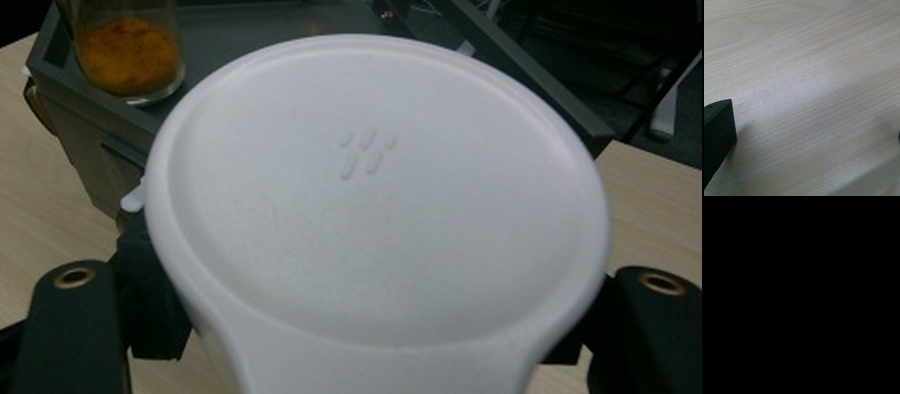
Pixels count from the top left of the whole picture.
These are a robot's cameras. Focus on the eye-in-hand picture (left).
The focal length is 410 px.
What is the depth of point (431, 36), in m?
2.203
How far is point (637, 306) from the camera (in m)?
0.063
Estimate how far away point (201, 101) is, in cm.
8.8
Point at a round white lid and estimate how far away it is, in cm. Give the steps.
Position in the image: (376, 216)
Endpoints: (146, 213), (609, 213)
Size in the image = 609 - 146 = 463 px
True size ≈ 8.0 cm
Distance from the camera = focal length × true size / size in the image = 410 × 8.0 / 463 = 7.1 cm
